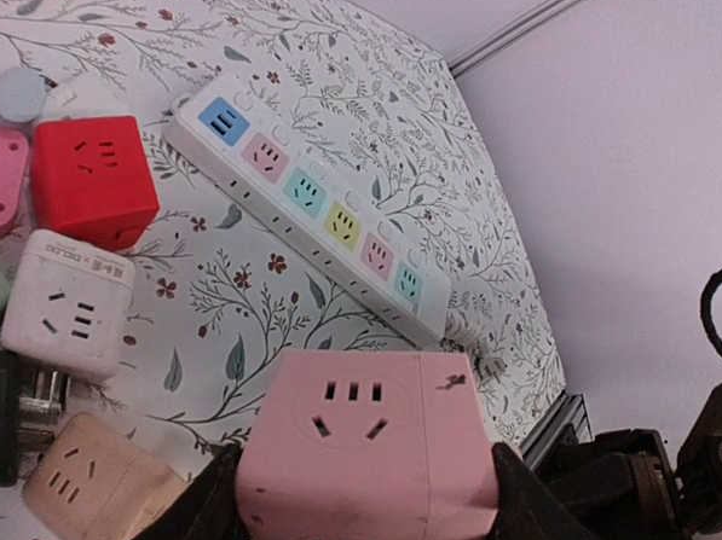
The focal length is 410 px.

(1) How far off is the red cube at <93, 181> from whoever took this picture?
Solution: 6.7 inches.
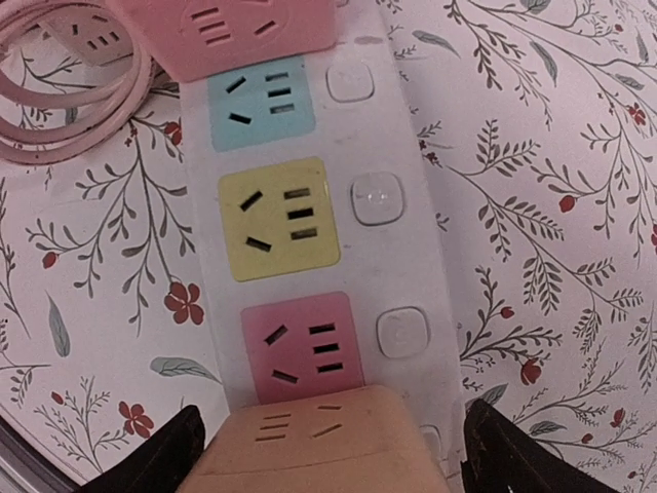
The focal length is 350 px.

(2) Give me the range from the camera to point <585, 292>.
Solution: 5.4 inches.
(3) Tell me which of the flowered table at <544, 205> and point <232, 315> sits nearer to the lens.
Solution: Point <232, 315>.
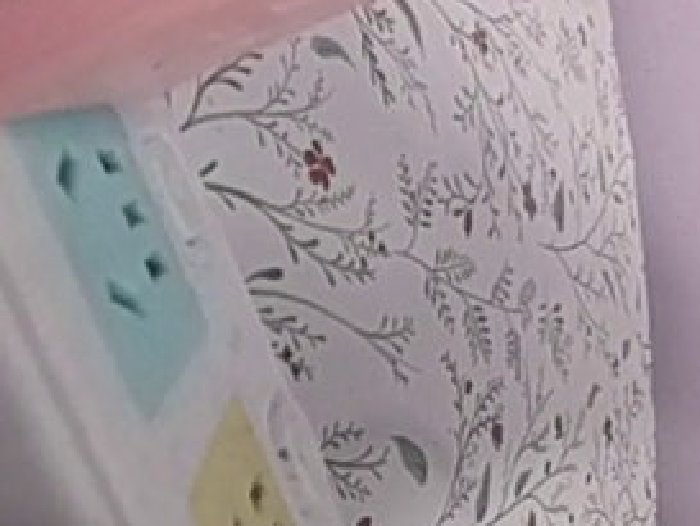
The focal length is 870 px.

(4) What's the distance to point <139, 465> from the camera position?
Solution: 2.7 inches.
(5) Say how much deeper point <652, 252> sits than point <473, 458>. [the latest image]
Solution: 14.3 inches.
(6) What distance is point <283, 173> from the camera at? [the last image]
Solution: 8.7 inches.
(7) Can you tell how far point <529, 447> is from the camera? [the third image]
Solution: 14.2 inches.
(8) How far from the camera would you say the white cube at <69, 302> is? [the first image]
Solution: 5.9 inches.
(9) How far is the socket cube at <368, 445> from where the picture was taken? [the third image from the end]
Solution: 3.6 inches.
